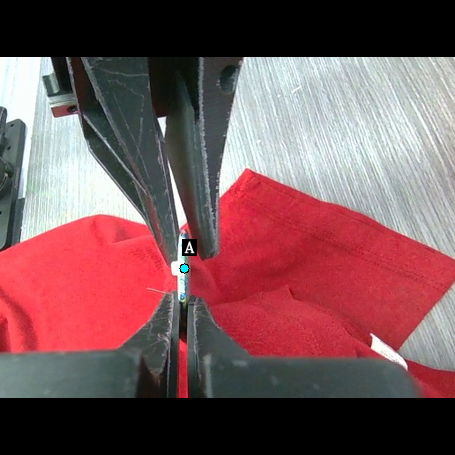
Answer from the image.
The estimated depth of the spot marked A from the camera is 6 inches.
